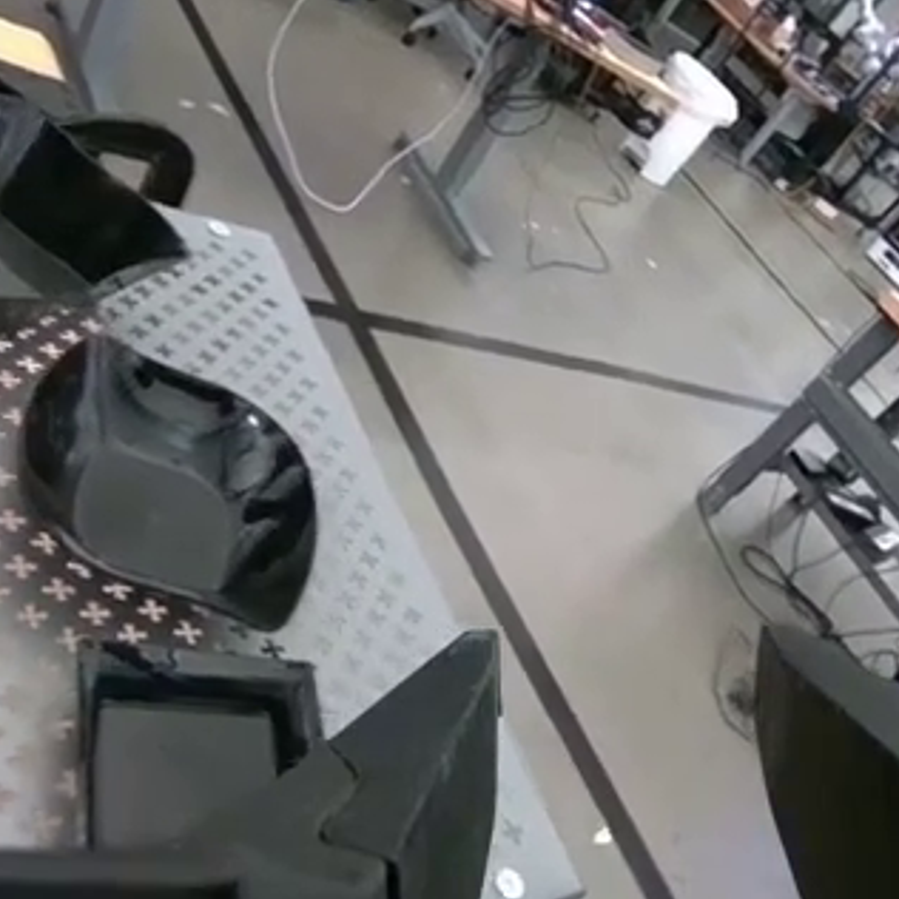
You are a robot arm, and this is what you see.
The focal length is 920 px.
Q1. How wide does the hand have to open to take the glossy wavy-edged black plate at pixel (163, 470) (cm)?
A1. Approx. 8.7 centimetres.

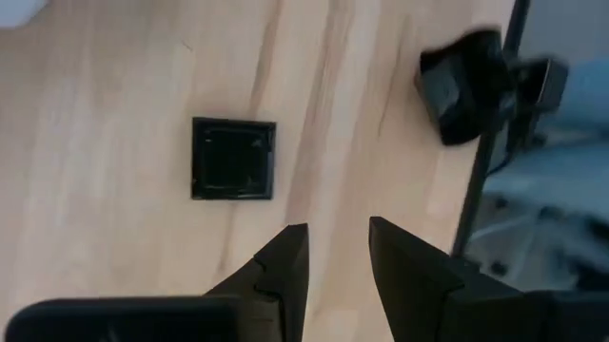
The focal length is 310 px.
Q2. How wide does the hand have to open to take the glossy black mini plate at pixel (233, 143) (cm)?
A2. Approx. 6.2 centimetres.

